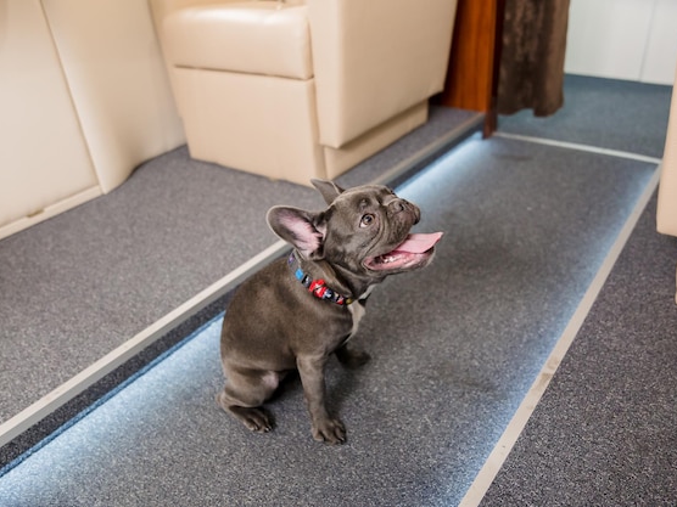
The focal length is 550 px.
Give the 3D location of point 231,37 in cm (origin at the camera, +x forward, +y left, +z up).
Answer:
(182, 35, 71)

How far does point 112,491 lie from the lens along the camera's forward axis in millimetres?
1115

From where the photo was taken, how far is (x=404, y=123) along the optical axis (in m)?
2.29

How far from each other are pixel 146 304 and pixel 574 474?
109cm

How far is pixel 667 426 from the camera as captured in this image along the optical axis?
107cm

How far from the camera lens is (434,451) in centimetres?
113

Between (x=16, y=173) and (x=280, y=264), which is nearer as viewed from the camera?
(x=280, y=264)

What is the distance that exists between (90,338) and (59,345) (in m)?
0.07

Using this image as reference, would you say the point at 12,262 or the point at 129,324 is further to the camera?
the point at 12,262

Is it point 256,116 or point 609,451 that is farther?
point 256,116

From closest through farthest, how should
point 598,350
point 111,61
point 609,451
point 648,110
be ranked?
point 609,451
point 598,350
point 111,61
point 648,110

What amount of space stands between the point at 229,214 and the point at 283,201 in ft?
0.61

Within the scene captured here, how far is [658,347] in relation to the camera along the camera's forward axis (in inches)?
49.4

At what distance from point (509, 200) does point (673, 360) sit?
936 millimetres

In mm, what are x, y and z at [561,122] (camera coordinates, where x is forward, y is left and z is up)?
(2646, -1084, 638)

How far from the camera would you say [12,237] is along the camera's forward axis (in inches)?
72.4

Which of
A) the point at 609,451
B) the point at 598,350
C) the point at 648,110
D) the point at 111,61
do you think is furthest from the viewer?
the point at 648,110

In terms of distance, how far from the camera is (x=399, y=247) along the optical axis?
3.32 feet

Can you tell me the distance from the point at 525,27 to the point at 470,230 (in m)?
0.96

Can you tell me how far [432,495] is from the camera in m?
1.05

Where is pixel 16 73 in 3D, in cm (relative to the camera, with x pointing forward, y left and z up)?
(177, 102, 57)

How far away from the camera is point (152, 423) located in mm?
1258

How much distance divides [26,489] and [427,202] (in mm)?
1511
